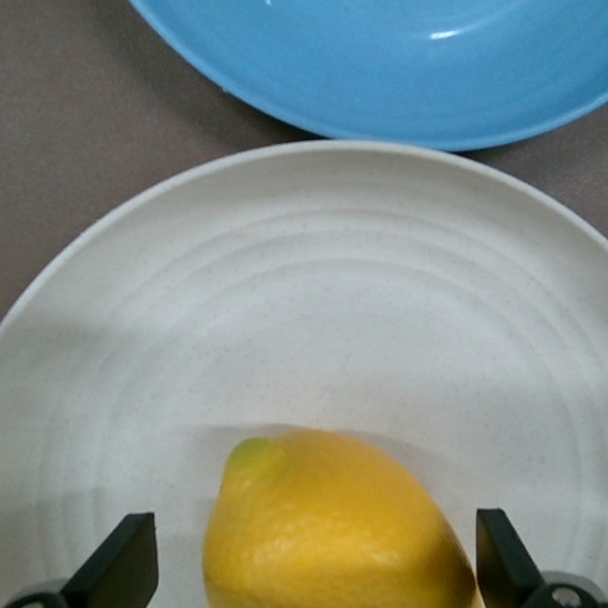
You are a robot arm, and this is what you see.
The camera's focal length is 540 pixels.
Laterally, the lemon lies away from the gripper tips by 7 mm to the right.
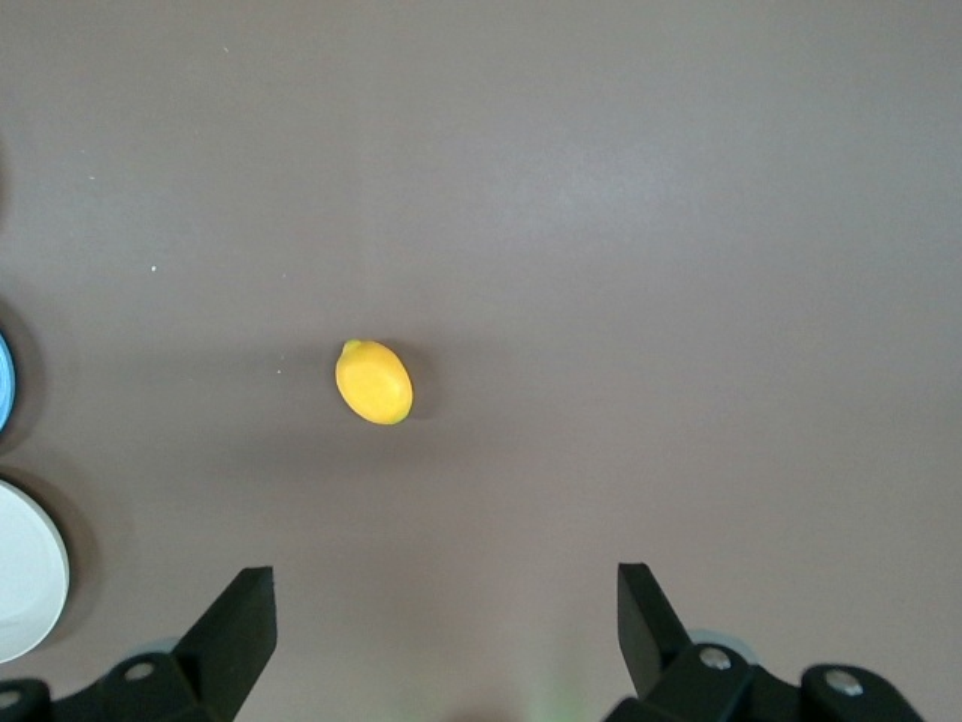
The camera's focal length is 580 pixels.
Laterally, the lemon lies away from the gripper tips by 87 mm to the left.
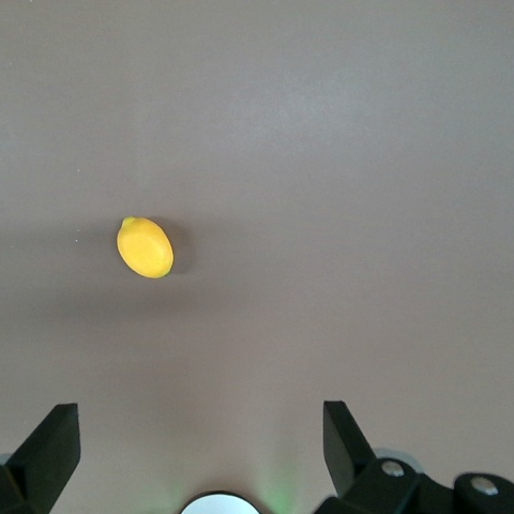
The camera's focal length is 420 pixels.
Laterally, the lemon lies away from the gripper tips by 94 mm to the left.
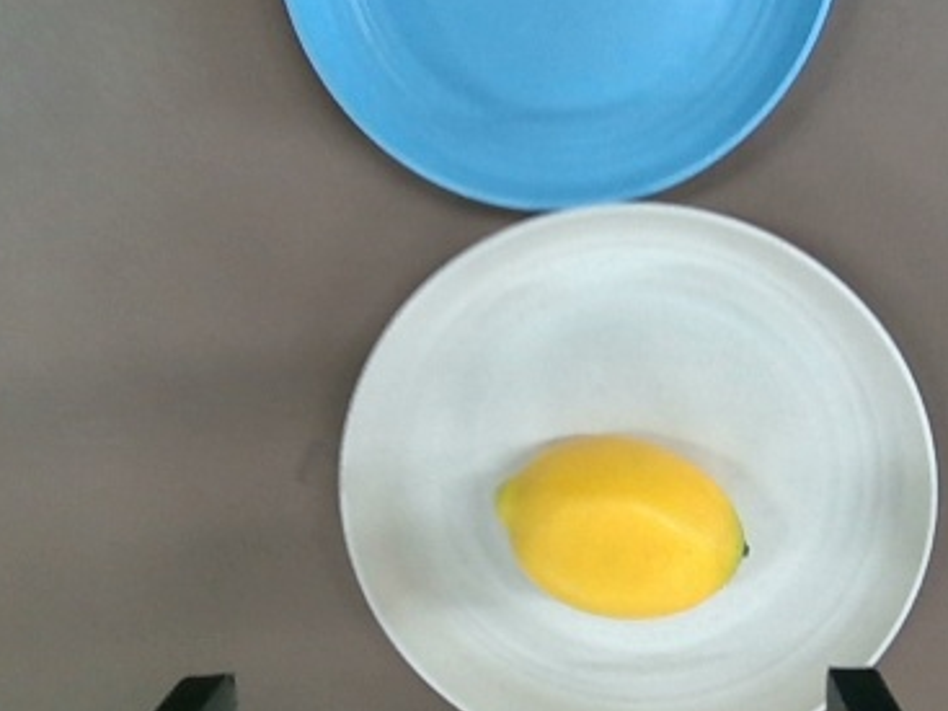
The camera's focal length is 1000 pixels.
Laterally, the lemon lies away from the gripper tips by 21 mm to the right.
